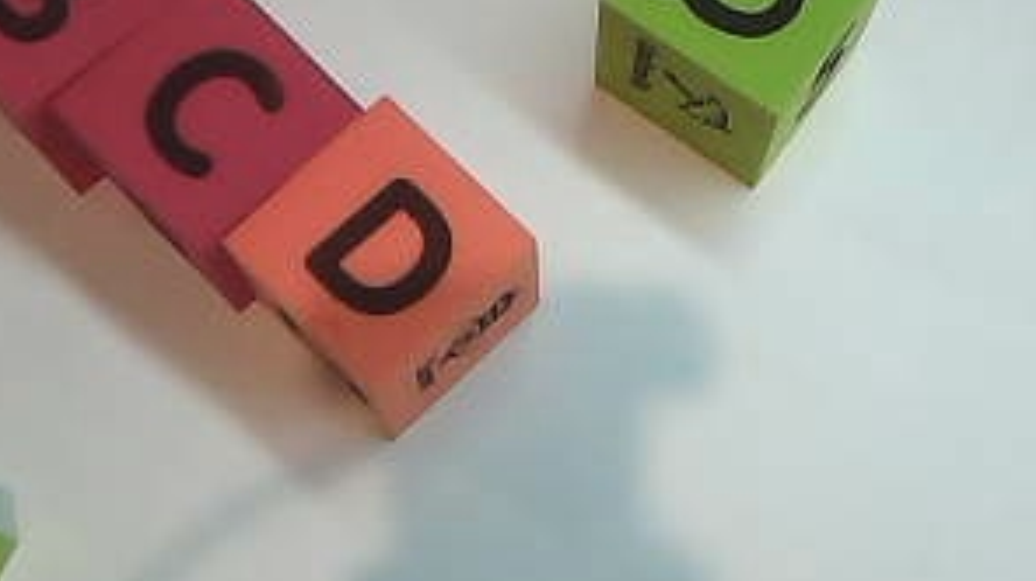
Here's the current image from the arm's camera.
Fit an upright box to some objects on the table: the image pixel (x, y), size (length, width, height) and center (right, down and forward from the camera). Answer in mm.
- red letter block: [379, 250], [56, 51, 51], [-29, -1, 382] mm

